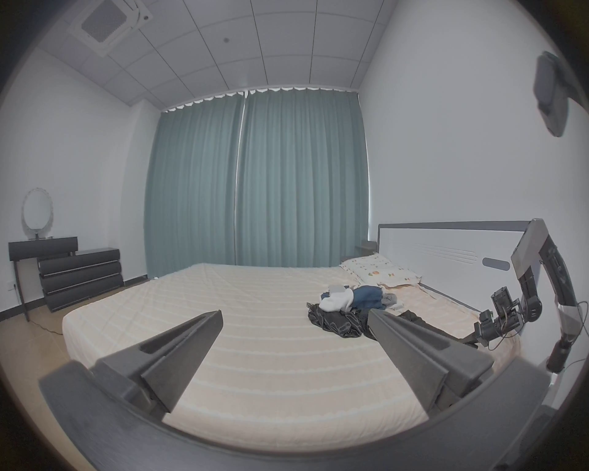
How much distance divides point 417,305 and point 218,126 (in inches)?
113.51

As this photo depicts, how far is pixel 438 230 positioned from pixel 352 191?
1.264 metres

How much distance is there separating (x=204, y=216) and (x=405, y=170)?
2300 millimetres

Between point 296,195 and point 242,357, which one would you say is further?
point 296,195

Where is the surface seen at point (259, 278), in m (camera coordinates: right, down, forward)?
(-0.281, 0.347, 1.250)

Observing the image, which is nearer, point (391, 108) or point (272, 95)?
point (391, 108)

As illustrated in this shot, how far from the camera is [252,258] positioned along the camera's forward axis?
1.974m

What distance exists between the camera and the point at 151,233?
77.37 inches

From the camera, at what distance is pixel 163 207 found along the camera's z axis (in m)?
1.942

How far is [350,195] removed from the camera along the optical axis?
192.1 cm

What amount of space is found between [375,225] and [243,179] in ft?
5.613

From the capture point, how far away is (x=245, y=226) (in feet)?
6.401

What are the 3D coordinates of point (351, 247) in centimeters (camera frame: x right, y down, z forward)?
(73.8, 15.2, 196.7)

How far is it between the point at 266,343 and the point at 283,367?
127 millimetres

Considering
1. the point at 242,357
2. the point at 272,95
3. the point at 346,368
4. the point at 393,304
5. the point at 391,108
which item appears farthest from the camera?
the point at 272,95

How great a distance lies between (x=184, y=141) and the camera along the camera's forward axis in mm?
1890

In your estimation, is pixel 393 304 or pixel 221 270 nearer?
pixel 393 304

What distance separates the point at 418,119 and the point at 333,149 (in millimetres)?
1157

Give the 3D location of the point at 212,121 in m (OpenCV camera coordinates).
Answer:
(-1.193, -1.683, 1.874)

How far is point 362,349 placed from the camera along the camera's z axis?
45.0 centimetres

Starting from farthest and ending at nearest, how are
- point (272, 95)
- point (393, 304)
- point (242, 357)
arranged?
point (272, 95) > point (393, 304) > point (242, 357)

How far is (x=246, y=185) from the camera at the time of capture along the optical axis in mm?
1921

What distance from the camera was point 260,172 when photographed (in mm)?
1910
